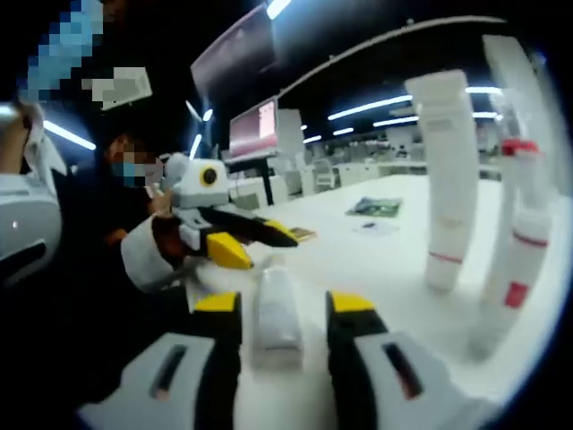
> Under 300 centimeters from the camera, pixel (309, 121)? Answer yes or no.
no
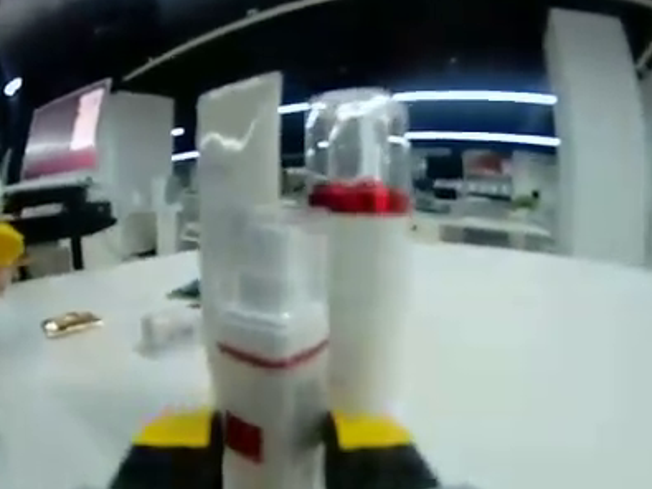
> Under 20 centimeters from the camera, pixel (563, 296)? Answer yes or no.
no
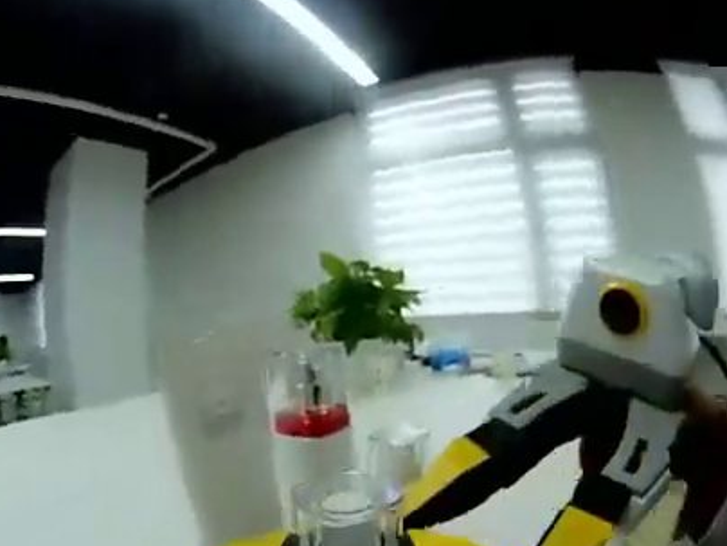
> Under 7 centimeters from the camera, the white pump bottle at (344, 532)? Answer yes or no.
no
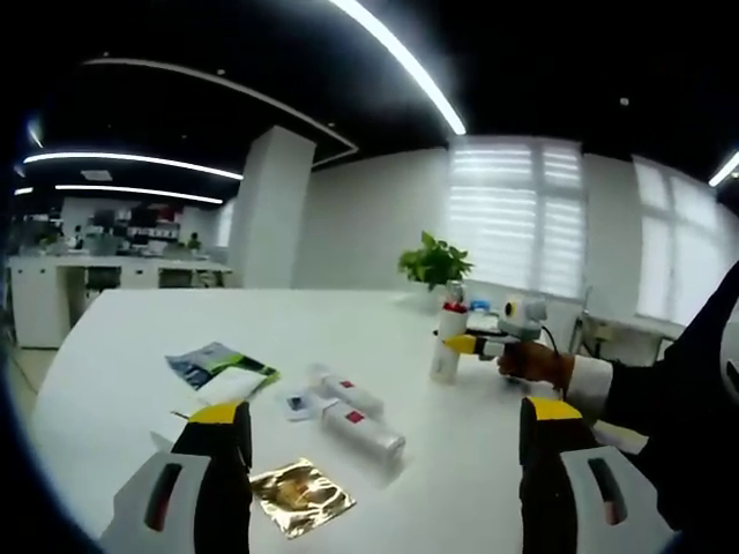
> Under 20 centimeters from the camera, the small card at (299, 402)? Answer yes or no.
no
